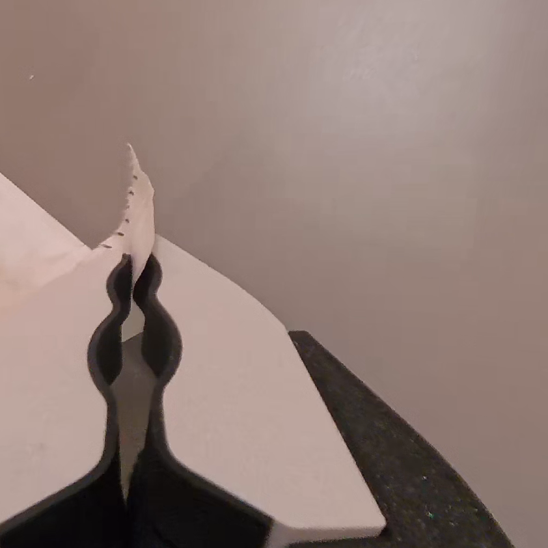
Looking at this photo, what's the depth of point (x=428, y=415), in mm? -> 151 millimetres
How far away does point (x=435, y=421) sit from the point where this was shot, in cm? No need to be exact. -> 15 centimetres
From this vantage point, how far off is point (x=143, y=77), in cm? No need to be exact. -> 18 centimetres
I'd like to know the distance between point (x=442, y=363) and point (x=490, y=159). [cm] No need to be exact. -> 6 centimetres
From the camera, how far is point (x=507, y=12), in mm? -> 172 millimetres
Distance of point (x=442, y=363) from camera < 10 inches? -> yes
